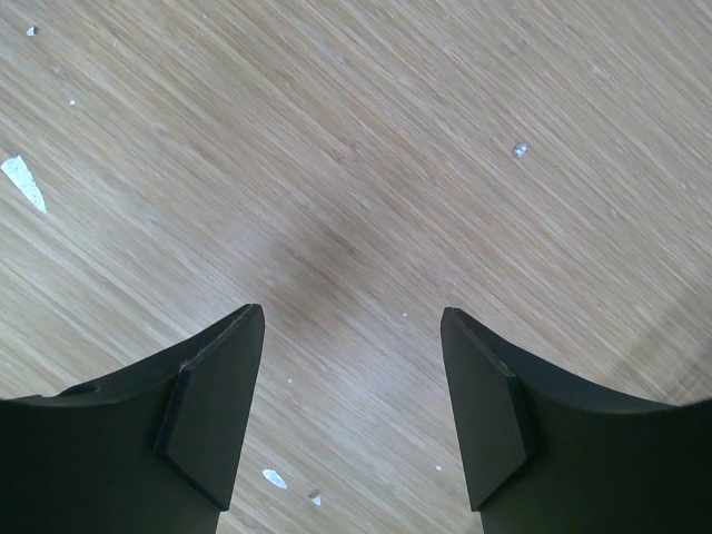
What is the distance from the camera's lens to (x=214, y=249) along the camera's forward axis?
263mm

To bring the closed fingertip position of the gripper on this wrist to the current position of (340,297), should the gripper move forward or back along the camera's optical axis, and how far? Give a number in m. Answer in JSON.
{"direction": "forward", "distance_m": 0.123}

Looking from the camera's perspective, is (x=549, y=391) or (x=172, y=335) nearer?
(x=549, y=391)

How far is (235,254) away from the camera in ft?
0.87

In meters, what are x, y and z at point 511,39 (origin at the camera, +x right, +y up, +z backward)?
(0.102, 0.151, -0.287)

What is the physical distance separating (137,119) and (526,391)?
0.26 meters

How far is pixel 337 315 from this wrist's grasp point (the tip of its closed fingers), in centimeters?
12.4

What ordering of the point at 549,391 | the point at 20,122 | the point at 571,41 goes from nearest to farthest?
the point at 549,391
the point at 20,122
the point at 571,41

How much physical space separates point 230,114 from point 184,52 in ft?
0.15

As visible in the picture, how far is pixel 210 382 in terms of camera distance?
0.327 ft

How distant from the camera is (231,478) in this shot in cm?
11.6

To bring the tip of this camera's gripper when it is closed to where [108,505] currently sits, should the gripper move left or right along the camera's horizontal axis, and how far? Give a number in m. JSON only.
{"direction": "left", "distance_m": 0.035}

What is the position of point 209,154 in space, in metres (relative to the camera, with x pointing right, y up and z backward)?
(-0.089, 0.068, -0.262)

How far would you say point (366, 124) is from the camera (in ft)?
0.90

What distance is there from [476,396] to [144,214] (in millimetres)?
225

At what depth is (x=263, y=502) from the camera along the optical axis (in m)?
0.27

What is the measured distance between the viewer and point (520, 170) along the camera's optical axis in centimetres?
28.8

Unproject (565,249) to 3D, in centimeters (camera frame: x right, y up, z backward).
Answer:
(14.0, 1.1, -29.2)

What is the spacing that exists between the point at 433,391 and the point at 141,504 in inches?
8.96

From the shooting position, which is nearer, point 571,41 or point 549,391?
point 549,391

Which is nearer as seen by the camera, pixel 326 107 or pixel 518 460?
pixel 518 460

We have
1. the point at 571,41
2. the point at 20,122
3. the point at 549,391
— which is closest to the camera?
the point at 549,391

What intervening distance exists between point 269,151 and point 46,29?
14.4 centimetres

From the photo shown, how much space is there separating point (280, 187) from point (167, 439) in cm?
20.6

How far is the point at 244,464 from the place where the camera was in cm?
26.6

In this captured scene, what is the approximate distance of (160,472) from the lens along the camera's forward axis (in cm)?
7.7

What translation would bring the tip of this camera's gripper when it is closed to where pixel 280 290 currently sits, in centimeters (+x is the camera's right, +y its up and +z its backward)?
(-4.4, 0.3, -11.9)
